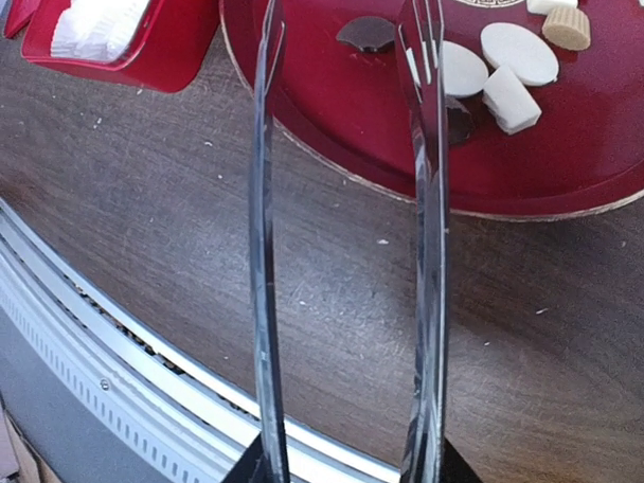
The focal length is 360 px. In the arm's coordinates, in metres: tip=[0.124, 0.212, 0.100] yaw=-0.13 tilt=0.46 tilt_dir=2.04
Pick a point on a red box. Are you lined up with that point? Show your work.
Red box: at (163, 57)
Spot straight below the gripper: (397, 347)
Offset right in the image ≈ -0.125 m
Offset up in the image ≈ 0.166 m
Image right, in the arm's axes = (cos(yaw), sin(yaw)) = (cos(-0.13), sin(-0.13)) = (0.992, -0.130)
Image up, in the arm's axes = (-sin(yaw), cos(yaw)) = (0.130, 0.992)
Move = offset right × image right + offset up × image up = -0.125 × (0.992, -0.130) + 0.166 × (0.130, 0.992) = (-0.102, 0.181) m
New position = tip + move = (0.124, 0.212) + (-0.102, 0.181) = (0.022, 0.393) m
Distance to move = √((-0.102)² + 0.181²) = 0.208 m
Lined up (within 0.02 m)? 0.208 ≥ 0.02, so no
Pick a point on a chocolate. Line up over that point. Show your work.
Chocolate: at (371, 35)
Spot straight below the gripper: (397, 347)
Offset right in the image ≈ -0.006 m
Offset up in the image ≈ 0.160 m
Image right, in the arm's axes = (cos(yaw), sin(yaw)) = (cos(-0.13), sin(-0.13)) = (0.992, -0.130)
Image up, in the arm's axes = (-sin(yaw), cos(yaw)) = (0.130, 0.992)
Move = offset right × image right + offset up × image up = -0.006 × (0.992, -0.130) + 0.160 × (0.130, 0.992) = (0.015, 0.160) m
New position = tip + move = (0.124, 0.212) + (0.015, 0.160) = (0.139, 0.372) m
Distance to move = √(0.015² + 0.160²) = 0.161 m
Lined up already (within 0.02 m)? 0.161 ≥ 0.02, so no
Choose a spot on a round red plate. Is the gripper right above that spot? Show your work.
Round red plate: at (601, 146)
Spot straight below the gripper: (397, 347)
Offset right in the image ≈ 0.109 m
Offset up in the image ≈ 0.103 m
Image right, in the arm's axes = (cos(yaw), sin(yaw)) = (cos(-0.13), sin(-0.13)) = (0.992, -0.130)
Image up, in the arm's axes = (-sin(yaw), cos(yaw)) = (0.130, 0.992)
Move = offset right × image right + offset up × image up = 0.109 × (0.992, -0.130) + 0.103 × (0.130, 0.992) = (0.122, 0.088) m
New position = tip + move = (0.124, 0.212) + (0.122, 0.088) = (0.246, 0.300) m
Distance to move = √(0.122² + 0.088²) = 0.150 m
Lined up (within 0.02 m)? 0.150 ≥ 0.02, so no
